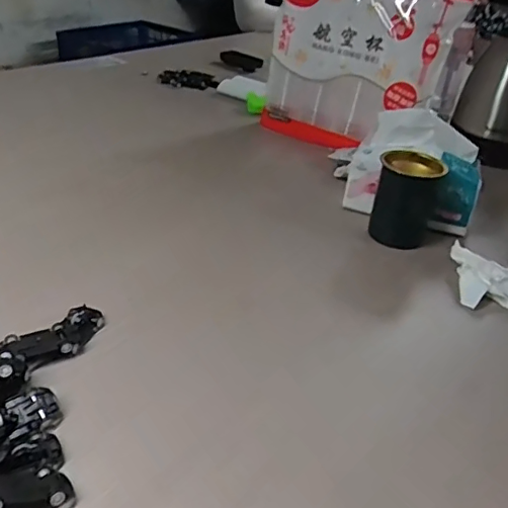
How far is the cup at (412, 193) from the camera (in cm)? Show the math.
Endpoints: (417, 151), (398, 249)
Real size ~ 12.0 cm
Apparent size = sqrt((417 - 398)**2 + (249 - 151)**2) = 100 px
Focal length ~ 570 px
Distance from the camera = focal length * real size / apparent size = 570 * 12.0 / 100 = 68.4 cm
